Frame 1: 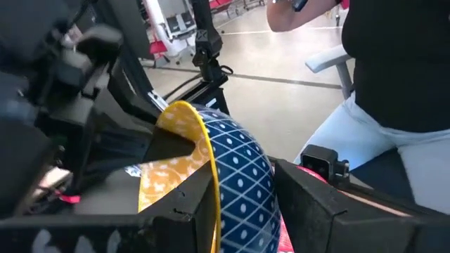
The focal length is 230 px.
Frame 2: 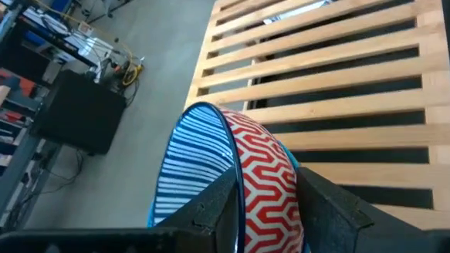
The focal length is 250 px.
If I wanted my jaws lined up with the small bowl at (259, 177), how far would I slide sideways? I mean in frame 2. 0.2 inches to the left
